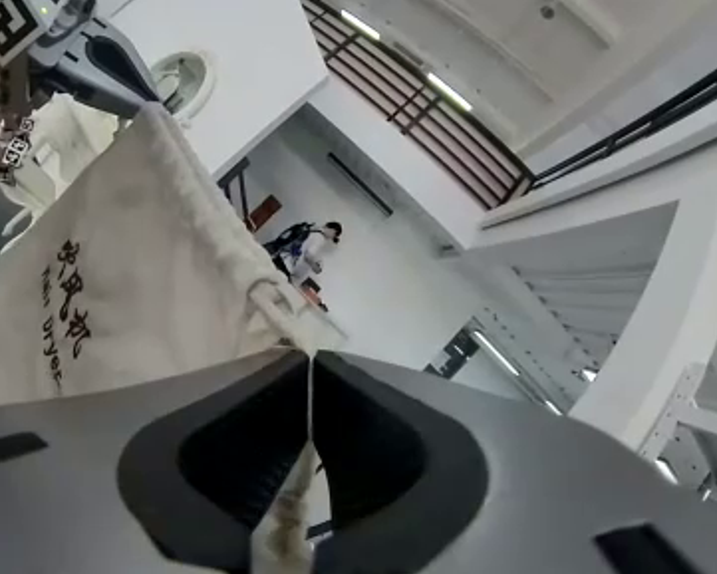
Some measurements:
Seen from the camera, which is farther off, the spot at (582, 296) or the spot at (298, 98)?
[A] the spot at (298, 98) [B] the spot at (582, 296)
Answer: B
Which is nearest the camera out of the spot at (416, 143) and the spot at (306, 279)?
[A] the spot at (416, 143) [B] the spot at (306, 279)
Answer: A
I'd like the distance from the camera to the spot at (356, 235).
[A] 5.88 m [B] 4.15 m
Answer: B
Say the depth of the spot at (356, 249).
[A] 4.17 m [B] 1.91 m
Answer: A
